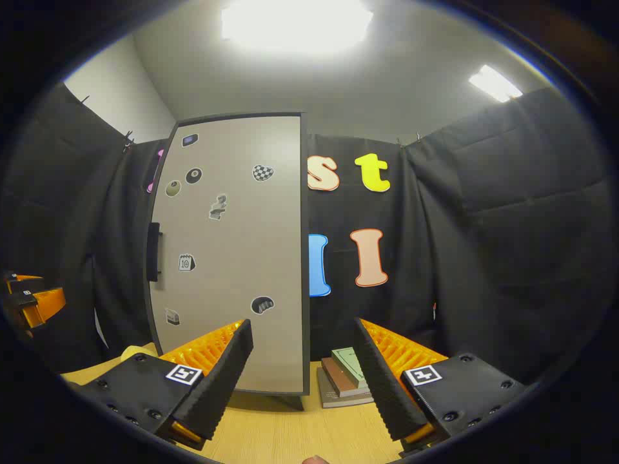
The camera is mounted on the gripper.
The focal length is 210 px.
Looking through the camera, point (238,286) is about 36.0cm away.
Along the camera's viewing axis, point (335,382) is 42.7cm out.
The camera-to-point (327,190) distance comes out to 101.9cm.
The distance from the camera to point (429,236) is 82.5cm.
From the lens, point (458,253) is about 68.4cm away.
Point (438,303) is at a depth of 71.2cm.
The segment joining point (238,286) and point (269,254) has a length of 9.2cm.
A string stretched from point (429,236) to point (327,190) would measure 55.8cm.
